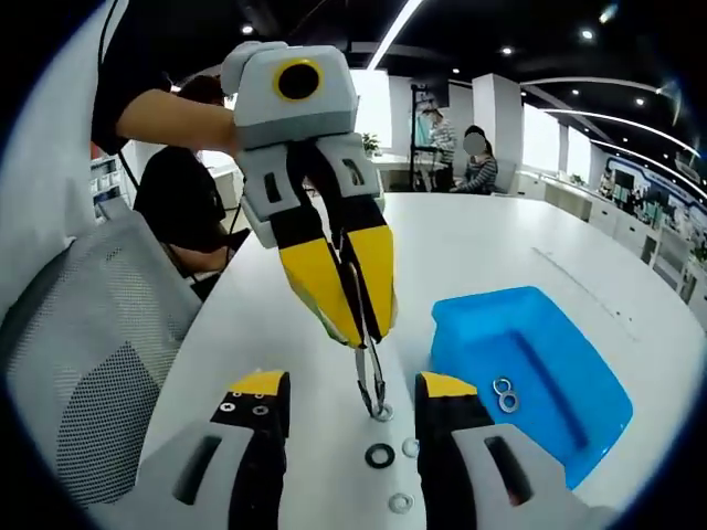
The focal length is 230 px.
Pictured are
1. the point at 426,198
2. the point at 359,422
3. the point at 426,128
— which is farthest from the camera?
the point at 426,128

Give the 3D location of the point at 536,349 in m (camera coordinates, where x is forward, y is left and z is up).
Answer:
(0.162, -0.172, -0.076)

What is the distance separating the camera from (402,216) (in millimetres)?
513

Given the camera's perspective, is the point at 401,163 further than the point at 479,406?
Yes

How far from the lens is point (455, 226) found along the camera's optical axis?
457mm

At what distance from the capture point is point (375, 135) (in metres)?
2.963

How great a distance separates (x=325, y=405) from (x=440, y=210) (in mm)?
548

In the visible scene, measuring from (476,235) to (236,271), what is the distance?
43.7 cm

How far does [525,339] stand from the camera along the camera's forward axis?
0.582 ft

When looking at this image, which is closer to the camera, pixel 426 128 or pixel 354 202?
pixel 354 202

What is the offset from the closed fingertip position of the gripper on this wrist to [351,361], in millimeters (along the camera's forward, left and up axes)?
(60, 6, -15)

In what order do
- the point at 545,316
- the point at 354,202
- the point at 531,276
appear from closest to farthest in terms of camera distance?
the point at 354,202, the point at 545,316, the point at 531,276

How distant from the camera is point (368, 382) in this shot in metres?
0.167

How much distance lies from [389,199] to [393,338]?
537mm

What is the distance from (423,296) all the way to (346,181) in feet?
0.601

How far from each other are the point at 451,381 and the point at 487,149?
225.2 centimetres

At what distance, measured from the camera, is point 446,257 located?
1.110 feet

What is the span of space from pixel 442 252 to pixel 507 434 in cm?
33.3

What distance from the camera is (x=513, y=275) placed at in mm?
288

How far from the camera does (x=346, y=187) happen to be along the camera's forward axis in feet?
0.375

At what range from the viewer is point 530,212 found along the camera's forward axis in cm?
59.9

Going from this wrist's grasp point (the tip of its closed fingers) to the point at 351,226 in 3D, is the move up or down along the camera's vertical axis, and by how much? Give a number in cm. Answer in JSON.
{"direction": "up", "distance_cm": 8.1}

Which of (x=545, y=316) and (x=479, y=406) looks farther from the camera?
(x=545, y=316)

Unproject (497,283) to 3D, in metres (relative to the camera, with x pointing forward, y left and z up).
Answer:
(0.274, -0.193, -0.018)

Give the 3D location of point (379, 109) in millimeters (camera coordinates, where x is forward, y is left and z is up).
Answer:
(3572, -459, 2957)

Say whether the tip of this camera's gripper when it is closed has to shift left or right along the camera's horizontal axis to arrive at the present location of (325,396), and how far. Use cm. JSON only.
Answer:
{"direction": "left", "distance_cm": 2.6}

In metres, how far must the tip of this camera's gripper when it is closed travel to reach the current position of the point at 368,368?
0.058
